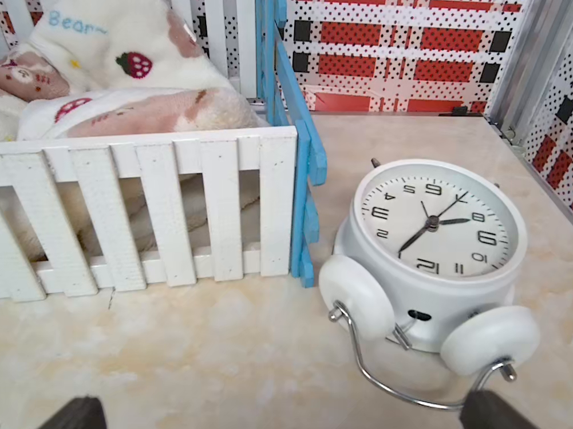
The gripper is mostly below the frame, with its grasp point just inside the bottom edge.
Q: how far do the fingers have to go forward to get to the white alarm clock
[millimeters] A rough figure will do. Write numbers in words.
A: One hundred six millimetres.
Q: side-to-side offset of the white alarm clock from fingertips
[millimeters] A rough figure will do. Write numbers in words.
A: Right seventy-five millimetres.
